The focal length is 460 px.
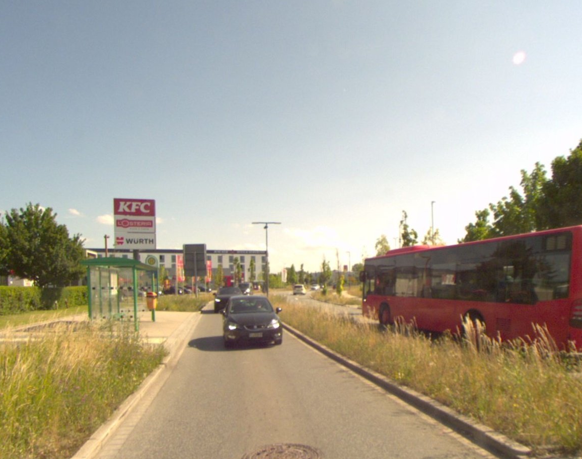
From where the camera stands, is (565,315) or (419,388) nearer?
(419,388)

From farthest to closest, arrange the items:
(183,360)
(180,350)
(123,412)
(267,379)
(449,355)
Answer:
(180,350) > (183,360) > (267,379) > (449,355) > (123,412)

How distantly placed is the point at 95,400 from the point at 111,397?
23 centimetres

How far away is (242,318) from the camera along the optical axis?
12917mm

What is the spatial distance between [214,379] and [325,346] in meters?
3.97

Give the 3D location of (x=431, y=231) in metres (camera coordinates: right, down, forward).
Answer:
(12.66, 0.34, 41.71)

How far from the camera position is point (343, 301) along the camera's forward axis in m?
38.4

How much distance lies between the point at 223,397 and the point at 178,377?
8.21 feet

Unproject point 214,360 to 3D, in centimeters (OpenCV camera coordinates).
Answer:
(-194, 332, 1123)

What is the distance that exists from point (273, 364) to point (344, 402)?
3.94m

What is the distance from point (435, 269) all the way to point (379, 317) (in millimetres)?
2885

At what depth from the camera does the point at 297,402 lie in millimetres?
6665

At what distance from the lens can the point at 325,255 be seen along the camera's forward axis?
185ft

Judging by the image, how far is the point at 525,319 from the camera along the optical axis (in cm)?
971

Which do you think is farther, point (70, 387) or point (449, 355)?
point (449, 355)

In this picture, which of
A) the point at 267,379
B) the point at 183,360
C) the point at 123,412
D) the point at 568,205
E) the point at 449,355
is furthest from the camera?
the point at 568,205

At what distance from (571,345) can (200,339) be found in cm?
1159

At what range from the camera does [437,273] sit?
604 inches

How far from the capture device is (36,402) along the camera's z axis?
4.93m

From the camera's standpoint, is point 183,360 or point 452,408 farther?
point 183,360

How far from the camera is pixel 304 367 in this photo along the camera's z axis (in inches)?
380

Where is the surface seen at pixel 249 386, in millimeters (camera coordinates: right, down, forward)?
(-746, 2864, 7999)

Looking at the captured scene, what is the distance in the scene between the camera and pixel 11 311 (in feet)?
76.8
